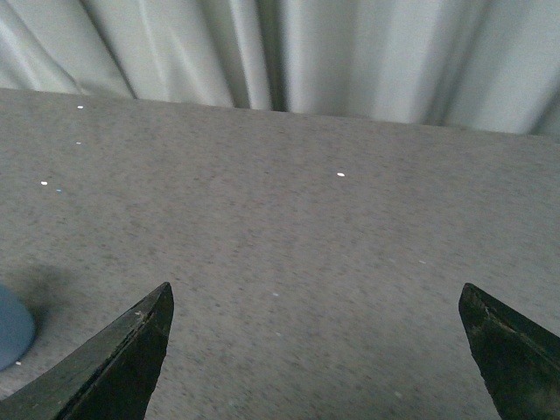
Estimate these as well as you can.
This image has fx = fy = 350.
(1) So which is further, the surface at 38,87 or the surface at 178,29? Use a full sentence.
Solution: Between the surface at 38,87 and the surface at 178,29, the object deeper in the scene is the surface at 38,87.
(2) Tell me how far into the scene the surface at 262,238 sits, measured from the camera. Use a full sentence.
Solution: The z-distance from the camera to the surface at 262,238 is 351 mm.
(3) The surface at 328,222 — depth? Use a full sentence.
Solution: The estimated depth of the surface at 328,222 from the camera is 358 mm.
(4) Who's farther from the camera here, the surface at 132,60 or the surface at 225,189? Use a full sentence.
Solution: Ranking the surface at 132,60 and the surface at 225,189 by depth, the farther comes out as the surface at 132,60.
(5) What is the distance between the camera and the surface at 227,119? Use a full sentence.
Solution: The scene depth at the surface at 227,119 is 466 mm.
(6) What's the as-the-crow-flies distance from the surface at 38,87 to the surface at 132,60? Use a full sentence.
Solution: The vector from the surface at 38,87 to the surface at 132,60 has a length of 184 mm.
